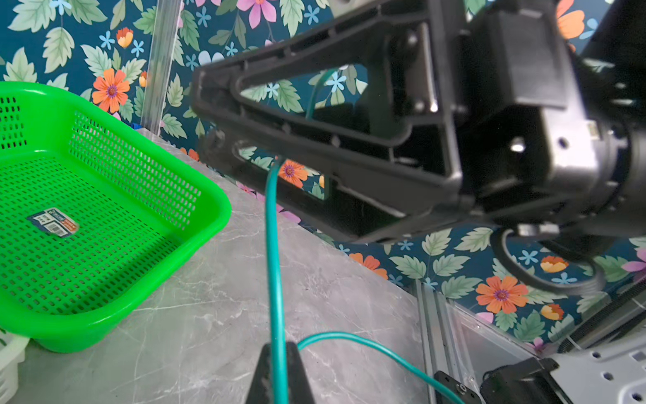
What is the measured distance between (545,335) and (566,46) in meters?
0.73

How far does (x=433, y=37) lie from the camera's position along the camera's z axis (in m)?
0.09

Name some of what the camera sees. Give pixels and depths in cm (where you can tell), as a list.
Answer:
- teal cable (274, 250)
- green basket (95, 321): 19.3 cm

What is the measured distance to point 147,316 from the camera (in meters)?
0.31

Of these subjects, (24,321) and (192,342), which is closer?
(24,321)

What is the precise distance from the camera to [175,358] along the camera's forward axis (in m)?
0.29

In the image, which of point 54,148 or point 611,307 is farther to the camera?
point 611,307

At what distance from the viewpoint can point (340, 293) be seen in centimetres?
51.6

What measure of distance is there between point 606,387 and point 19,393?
520 mm

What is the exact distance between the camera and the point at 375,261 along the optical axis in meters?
0.67

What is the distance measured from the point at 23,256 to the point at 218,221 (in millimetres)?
223

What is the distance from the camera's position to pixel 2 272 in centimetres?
25.4

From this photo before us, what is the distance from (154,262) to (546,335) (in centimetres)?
76.6

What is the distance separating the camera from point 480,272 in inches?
24.80

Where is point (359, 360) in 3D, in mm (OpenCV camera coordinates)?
(50, 218, 422)

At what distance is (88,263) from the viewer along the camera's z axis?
30.7 centimetres

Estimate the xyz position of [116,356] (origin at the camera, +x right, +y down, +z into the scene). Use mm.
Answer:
(-212, 149, 260)

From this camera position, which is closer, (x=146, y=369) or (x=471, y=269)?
(x=146, y=369)
